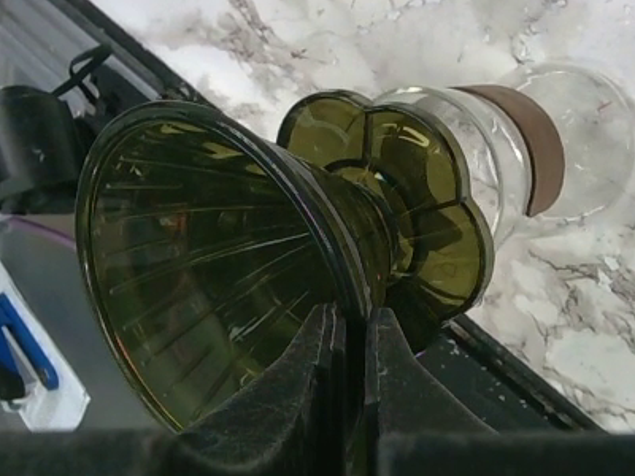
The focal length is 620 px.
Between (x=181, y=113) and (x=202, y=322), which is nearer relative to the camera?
(x=181, y=113)

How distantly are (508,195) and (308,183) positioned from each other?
3.72 inches

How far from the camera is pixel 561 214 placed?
32.4cm

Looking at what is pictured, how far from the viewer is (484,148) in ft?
0.68

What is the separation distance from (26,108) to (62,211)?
0.08 metres

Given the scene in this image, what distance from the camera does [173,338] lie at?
206mm

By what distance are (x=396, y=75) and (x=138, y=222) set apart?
227 mm

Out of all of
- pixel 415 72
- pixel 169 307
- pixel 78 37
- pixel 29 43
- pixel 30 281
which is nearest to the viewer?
pixel 169 307

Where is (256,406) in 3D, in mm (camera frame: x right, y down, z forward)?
(-8, 23, 85)

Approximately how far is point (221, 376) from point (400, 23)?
249 mm

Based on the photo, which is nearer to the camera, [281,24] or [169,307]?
[169,307]

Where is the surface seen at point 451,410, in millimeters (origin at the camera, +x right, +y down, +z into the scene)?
(18, 23, 81)

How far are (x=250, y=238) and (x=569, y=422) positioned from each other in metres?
0.24

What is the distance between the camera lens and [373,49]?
0.38 m

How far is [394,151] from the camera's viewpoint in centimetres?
19.3

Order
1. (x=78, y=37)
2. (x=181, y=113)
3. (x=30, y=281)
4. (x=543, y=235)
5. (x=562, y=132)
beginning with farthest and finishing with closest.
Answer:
(x=30, y=281) > (x=78, y=37) > (x=543, y=235) > (x=562, y=132) > (x=181, y=113)

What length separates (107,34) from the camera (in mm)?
578

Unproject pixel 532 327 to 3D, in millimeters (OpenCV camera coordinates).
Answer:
(125, 52, 351)

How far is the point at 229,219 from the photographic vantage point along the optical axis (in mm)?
208

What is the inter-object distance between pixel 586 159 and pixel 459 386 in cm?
16.9

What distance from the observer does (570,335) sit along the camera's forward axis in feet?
1.10

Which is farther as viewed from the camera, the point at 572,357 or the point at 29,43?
the point at 29,43

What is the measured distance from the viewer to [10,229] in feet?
2.61
